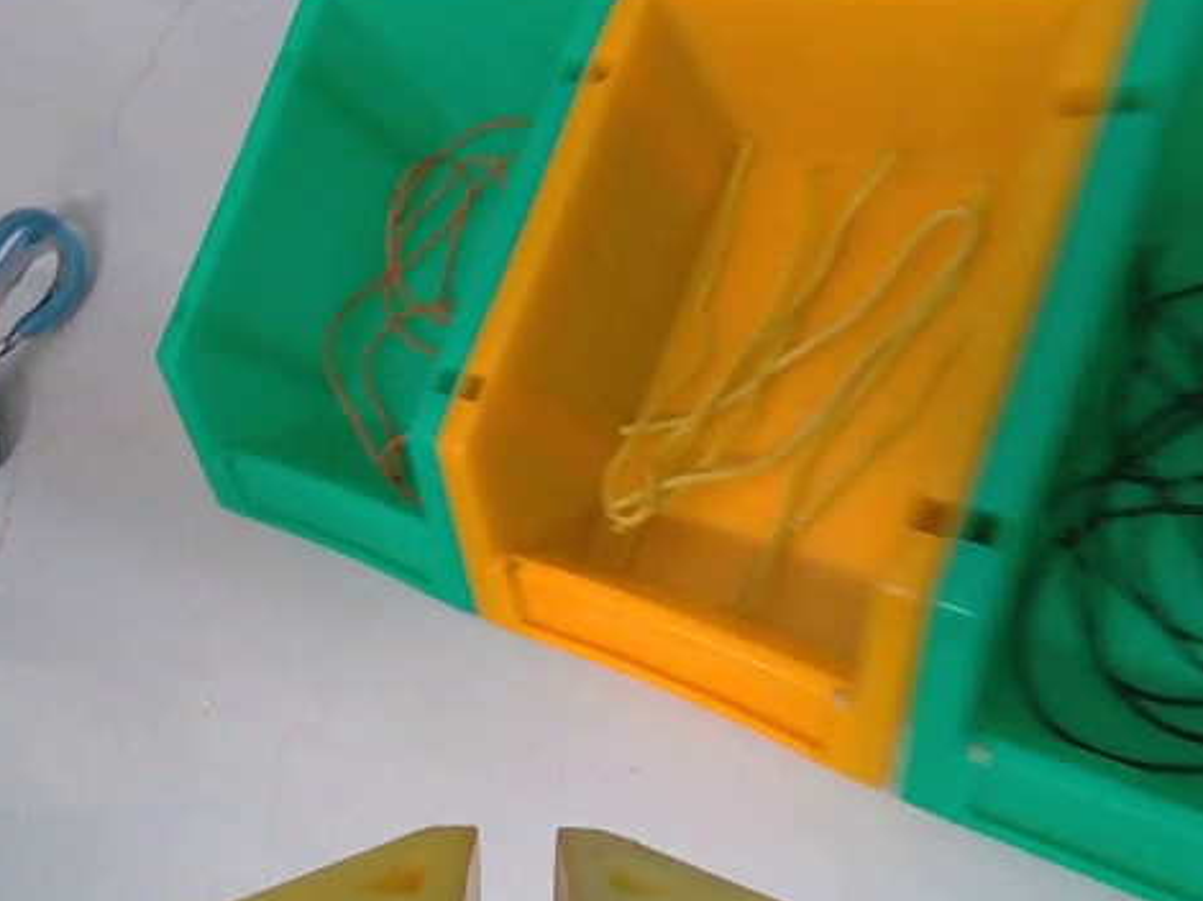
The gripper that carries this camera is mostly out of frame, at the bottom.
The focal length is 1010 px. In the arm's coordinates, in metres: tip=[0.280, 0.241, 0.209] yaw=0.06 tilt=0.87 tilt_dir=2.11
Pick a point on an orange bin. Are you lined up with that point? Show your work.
Orange bin: at (753, 80)
Spot straight below the gripper: (875, 829)
Error right in the picture ~ -0.006 m
Error up in the picture ~ 0.199 m
Picture right, in the arm's axes = (cos(yaw), sin(yaw)) = (cos(0.06), sin(0.06)) = (0.998, 0.060)
Picture up, in the arm's axes = (-sin(yaw), cos(yaw)) = (-0.060, 0.998)
Move = error right * picture right + error up * picture up = -0.006 * (0.998, 0.060) + 0.199 * (-0.060, 0.998) = (-0.018, 0.198) m
Target = tip + move = (0.280, 0.241) + (-0.018, 0.198) = (0.262, 0.439) m
Length of the move = sqrt((-0.018)**2 + 0.198**2) = 0.199 m
Lined up (within 0.02 m)? 0.199 >= 0.02, so no
